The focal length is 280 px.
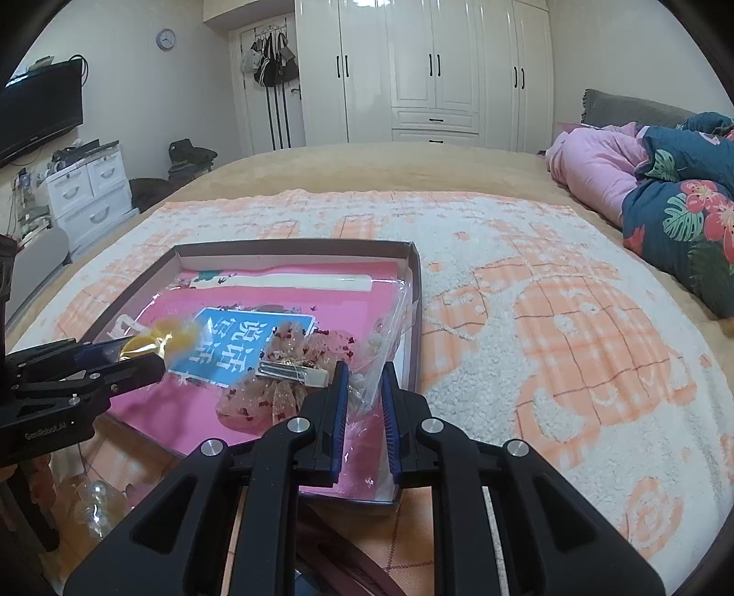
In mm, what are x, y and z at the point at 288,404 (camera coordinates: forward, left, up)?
(143, 41, -56)

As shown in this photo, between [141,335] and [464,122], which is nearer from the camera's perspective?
[141,335]

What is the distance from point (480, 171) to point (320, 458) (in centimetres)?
91.3

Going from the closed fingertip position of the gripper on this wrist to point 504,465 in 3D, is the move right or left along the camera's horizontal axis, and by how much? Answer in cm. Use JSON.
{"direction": "right", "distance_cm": 3.5}

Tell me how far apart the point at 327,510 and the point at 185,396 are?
0.436 feet

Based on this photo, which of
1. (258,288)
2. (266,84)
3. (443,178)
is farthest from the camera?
(266,84)

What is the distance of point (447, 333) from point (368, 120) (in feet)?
8.307

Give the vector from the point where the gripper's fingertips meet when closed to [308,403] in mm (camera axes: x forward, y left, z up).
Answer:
(-41, 20, 3)

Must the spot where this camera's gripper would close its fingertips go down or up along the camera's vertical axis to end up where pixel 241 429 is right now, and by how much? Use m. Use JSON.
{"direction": "down", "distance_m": 0.043}

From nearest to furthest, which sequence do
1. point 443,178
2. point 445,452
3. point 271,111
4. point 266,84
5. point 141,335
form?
point 445,452 < point 141,335 < point 443,178 < point 266,84 < point 271,111

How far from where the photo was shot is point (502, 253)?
1.005ft

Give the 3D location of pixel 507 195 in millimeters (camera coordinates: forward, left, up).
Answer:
(544, -322, 238)

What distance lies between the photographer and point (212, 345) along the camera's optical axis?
0.211m

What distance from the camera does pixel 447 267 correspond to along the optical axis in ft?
0.943

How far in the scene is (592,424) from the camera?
0.131 m

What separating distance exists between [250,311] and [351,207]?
0.259 meters

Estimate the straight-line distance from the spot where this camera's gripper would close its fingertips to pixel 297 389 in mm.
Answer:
44

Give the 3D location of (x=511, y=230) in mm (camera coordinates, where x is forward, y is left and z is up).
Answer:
(367, -218, 106)

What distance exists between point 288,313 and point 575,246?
403mm

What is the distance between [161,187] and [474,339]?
1.858 metres

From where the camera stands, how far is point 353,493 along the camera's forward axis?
0.103 m

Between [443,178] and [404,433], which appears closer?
[404,433]

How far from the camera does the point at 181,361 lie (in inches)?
7.79

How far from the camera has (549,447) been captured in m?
0.127

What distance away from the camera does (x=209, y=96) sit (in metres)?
1.984

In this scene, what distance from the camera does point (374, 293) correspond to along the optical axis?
263mm
